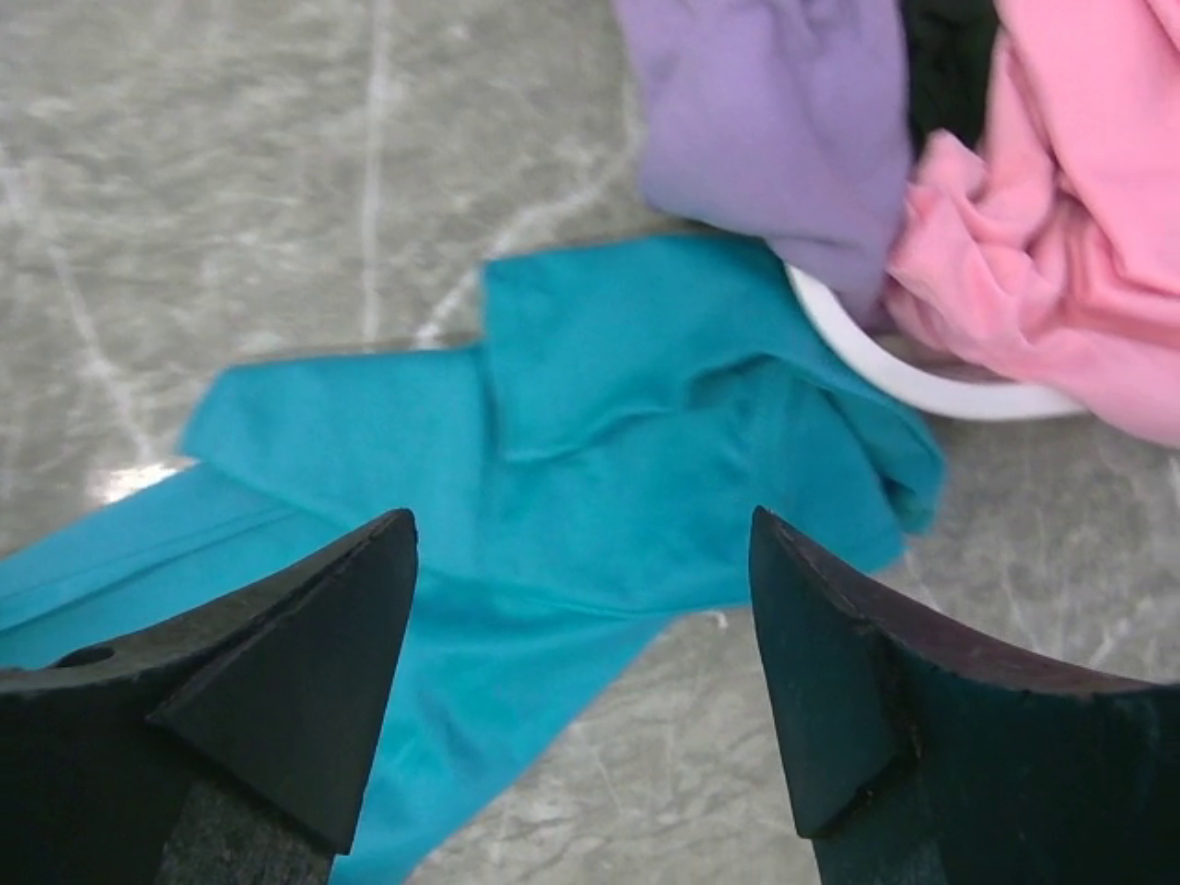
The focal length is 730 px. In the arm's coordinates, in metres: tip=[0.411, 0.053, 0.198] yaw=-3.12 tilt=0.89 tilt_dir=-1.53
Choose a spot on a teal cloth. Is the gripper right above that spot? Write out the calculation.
Teal cloth: pixel (583, 460)
Where the gripper would land: (604, 487)
Offset right in the image ≈ -0.009 m
Offset up in the image ≈ 0.011 m
Image right, in the arm's axes = (cos(yaw), sin(yaw)) = (cos(-3.12), sin(-3.12)) = (-1.000, -0.022)
Image up, in the arm's axes = (-sin(yaw), cos(yaw)) = (0.022, -1.000)
Move = offset right × image right + offset up × image up = -0.009 × (-1.000, -0.022) + 0.011 × (0.022, -1.000) = (0.009, -0.011) m
New position = tip + move = (0.411, 0.053) + (0.009, -0.011) = (0.420, 0.042) m
Distance to move = √(0.009² + (-0.011)²) = 0.014 m
Lined up (within 0.02 m)? 0.014 < 0.02, so yes
